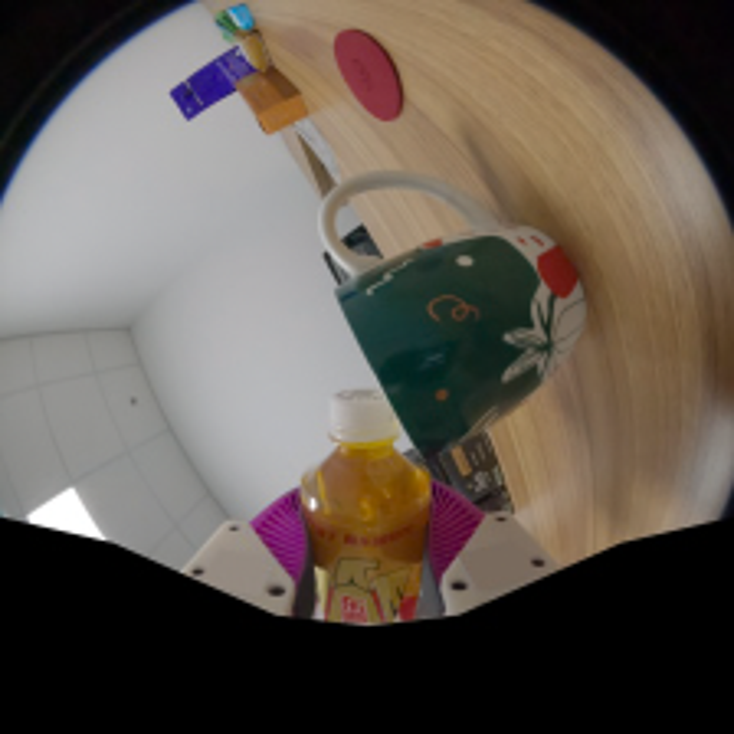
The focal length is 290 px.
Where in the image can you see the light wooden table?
[493, 132]

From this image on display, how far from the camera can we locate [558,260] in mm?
89

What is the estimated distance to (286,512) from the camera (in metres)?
0.104

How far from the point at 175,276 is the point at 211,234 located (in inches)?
17.64

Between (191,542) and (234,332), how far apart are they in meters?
1.527

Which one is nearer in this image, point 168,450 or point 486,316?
point 486,316

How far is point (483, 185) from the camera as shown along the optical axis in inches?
4.86

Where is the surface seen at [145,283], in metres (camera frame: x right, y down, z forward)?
(-1.483, -0.545, 1.401)

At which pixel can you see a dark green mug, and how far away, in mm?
(444, 312), 82 mm

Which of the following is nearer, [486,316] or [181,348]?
[486,316]

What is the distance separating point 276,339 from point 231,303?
39.9 cm

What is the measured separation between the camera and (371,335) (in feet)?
0.273

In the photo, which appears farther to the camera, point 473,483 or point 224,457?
point 224,457

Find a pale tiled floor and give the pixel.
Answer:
(83, 411)

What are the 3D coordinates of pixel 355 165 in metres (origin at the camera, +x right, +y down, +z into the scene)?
(-0.018, -0.275, 0.324)

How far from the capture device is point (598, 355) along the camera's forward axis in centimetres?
10.4

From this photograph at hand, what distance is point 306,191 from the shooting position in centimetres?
153.3

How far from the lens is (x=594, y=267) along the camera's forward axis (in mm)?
81

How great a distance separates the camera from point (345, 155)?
1.079 ft

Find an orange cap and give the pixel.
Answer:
[355,414]

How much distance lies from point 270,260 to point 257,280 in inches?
5.71
